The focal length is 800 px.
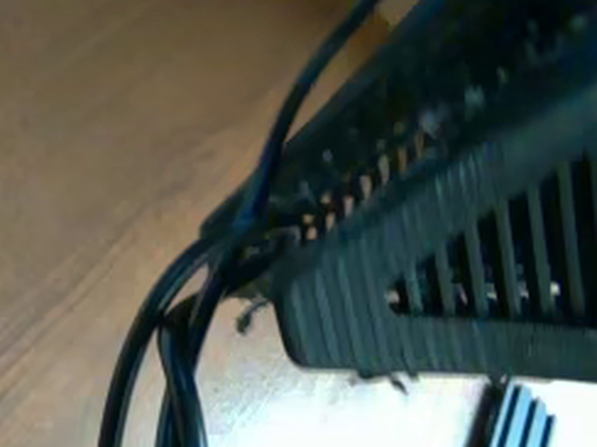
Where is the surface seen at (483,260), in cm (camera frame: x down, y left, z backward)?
(0.5, -2.6, -11.7)

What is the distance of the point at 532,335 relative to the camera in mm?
119

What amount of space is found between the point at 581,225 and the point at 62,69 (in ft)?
1.852

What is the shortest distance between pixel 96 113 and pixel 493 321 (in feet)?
1.782

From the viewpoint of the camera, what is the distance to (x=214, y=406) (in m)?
0.536

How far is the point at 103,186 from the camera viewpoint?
0.582m

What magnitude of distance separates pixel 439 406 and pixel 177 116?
325 mm

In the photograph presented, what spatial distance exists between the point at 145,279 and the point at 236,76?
0.844 feet

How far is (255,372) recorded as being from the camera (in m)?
0.573

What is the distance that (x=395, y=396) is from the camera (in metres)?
0.643

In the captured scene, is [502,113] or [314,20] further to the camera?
[314,20]

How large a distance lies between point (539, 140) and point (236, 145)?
58.7cm

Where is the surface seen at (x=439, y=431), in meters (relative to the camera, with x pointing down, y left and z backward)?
(0.169, -0.112, -0.653)

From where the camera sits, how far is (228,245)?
0.132 meters

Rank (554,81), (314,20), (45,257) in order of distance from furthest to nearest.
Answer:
1. (314,20)
2. (45,257)
3. (554,81)

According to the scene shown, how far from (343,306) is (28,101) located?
525mm

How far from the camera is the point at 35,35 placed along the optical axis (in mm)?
624

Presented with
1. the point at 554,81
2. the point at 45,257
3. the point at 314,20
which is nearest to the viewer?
the point at 554,81

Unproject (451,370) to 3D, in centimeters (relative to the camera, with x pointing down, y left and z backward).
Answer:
(2.2, -2.2, -11.9)

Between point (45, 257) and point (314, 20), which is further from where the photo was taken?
point (314, 20)

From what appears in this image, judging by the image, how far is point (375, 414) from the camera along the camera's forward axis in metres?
0.621

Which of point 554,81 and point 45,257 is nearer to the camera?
point 554,81

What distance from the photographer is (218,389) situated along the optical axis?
1.792ft
